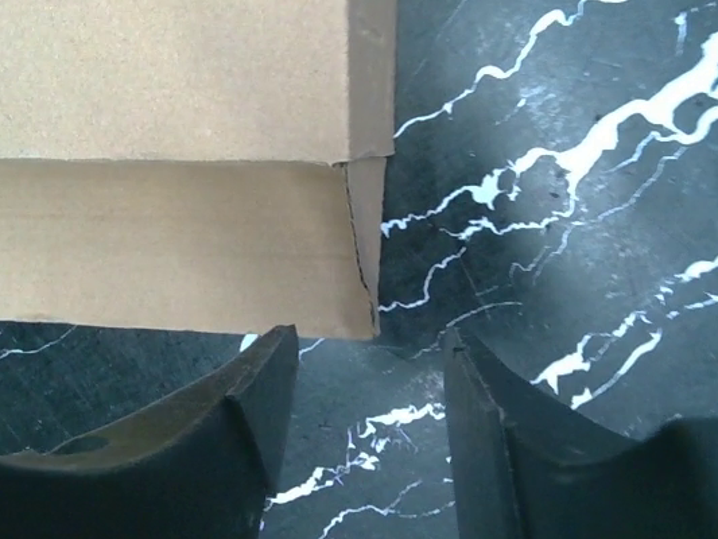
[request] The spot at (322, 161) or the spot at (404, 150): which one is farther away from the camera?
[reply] The spot at (404, 150).
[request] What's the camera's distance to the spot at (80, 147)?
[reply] 14.1 centimeters.
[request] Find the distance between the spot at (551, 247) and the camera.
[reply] 18.5 centimeters.
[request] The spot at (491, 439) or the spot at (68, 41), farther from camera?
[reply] The spot at (68, 41).
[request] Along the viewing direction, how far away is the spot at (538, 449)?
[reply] 6.7 centimeters.
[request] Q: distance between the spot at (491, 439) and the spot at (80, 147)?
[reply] 11.7 centimeters.
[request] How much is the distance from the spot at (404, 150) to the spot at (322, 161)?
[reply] 6.4 centimeters.
